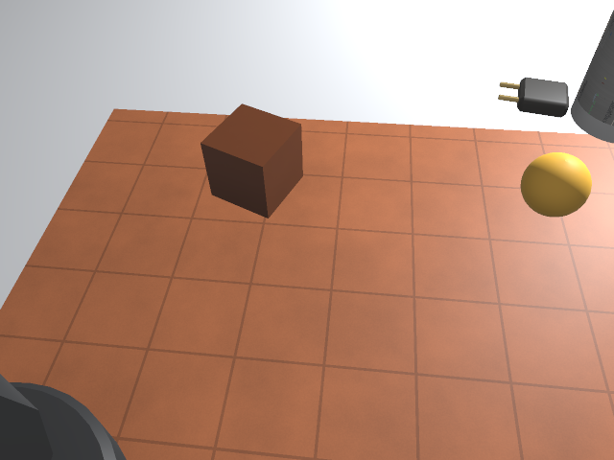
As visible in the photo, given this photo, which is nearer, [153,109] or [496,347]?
[496,347]

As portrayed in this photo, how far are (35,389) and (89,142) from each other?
233mm

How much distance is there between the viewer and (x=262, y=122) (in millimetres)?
360

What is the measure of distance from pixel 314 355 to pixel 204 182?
0.161 meters

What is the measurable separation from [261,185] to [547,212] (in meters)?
0.186

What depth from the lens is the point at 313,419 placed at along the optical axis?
0.904ft

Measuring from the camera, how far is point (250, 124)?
35.8cm

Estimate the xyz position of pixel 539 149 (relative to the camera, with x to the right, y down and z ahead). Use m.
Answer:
(0.179, -0.062, 0.409)

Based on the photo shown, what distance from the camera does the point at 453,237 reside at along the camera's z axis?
0.353 m

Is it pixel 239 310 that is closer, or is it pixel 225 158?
pixel 239 310

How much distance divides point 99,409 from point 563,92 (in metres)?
0.411

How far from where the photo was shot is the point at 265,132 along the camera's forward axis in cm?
35.2

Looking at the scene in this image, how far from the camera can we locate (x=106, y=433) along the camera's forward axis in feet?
0.801

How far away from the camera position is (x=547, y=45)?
1.669ft

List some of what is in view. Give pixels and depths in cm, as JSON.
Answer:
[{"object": "block", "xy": [253, 159], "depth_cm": 33.5}, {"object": "charger", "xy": [539, 97], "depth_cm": 43.2}]

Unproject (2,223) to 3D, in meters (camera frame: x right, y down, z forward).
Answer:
(-0.212, -0.004, 0.372)

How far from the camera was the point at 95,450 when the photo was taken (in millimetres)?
233

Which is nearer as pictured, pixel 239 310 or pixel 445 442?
pixel 445 442
